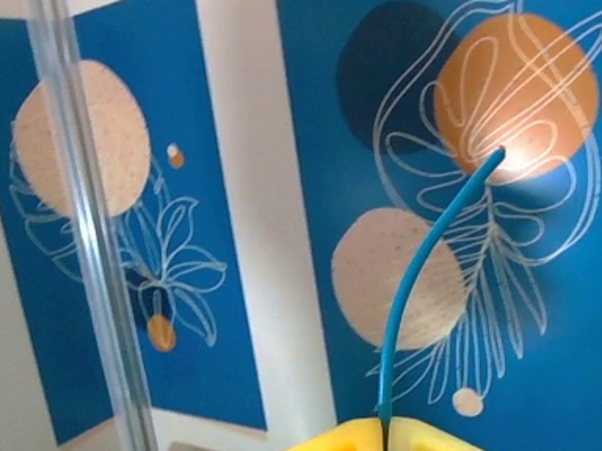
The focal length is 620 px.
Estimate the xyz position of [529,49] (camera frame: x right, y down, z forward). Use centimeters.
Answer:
(21.2, -16.5, 55.3)

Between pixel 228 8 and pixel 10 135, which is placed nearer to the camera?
pixel 228 8

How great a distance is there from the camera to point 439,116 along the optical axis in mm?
623

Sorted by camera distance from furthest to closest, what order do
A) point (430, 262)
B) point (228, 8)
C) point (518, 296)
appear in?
point (228, 8) → point (430, 262) → point (518, 296)

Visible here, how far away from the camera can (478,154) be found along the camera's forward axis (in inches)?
23.78

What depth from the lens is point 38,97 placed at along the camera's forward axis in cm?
94.0

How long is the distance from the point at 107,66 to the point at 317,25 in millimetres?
371

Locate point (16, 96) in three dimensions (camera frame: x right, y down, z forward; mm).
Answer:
(-395, -181, 917)

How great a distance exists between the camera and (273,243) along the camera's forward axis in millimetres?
798

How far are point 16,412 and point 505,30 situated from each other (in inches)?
31.99

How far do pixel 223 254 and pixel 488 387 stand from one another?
39.5 cm

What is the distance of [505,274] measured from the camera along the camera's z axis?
2.005 ft

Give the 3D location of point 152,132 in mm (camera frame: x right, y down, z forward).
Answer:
(-203, -130, 892)

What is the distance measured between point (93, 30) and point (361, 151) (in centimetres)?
47.2

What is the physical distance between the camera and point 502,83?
57.5 centimetres

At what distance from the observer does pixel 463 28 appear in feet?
1.930

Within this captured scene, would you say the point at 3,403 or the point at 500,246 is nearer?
the point at 500,246

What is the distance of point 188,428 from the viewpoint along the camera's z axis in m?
0.989

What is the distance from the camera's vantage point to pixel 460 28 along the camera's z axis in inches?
23.25

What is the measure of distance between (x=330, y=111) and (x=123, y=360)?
1.825 feet

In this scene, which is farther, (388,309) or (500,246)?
(388,309)

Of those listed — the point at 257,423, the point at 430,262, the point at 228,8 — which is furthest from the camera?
the point at 257,423

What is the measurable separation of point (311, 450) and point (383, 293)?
63.8 cm
